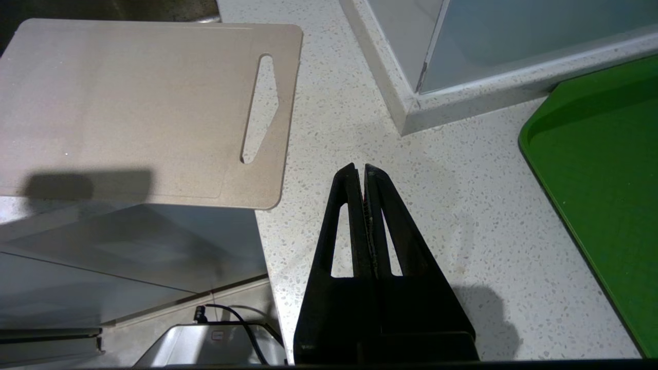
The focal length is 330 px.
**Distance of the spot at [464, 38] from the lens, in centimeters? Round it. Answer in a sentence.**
The estimated depth of the spot at [464, 38] from the camera is 27 cm.

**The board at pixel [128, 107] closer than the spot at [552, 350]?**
No

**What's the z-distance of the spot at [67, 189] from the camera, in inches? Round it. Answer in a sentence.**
Seen from the camera, the spot at [67, 189] lies at a depth of 14 in.

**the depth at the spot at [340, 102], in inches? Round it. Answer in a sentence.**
The spot at [340, 102] appears at a camera distance of 15 in.

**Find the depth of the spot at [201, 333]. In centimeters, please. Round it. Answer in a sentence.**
Looking through the camera, the spot at [201, 333] is about 88 cm away.

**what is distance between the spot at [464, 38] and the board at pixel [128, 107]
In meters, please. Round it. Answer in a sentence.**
Measured point to point, the spot at [464, 38] and the board at pixel [128, 107] are 0.37 m apart.

